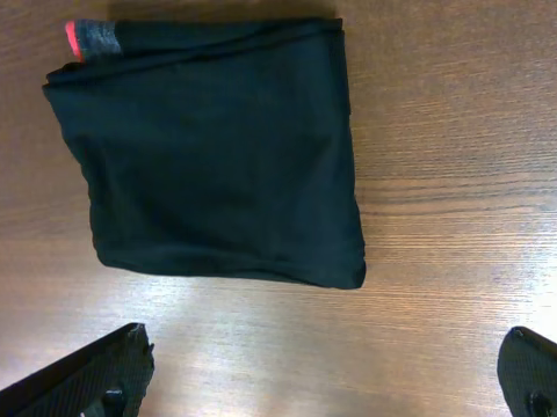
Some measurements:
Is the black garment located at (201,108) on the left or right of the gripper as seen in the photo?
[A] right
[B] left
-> [B] left
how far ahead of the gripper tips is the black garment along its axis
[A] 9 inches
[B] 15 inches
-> [A] 9 inches
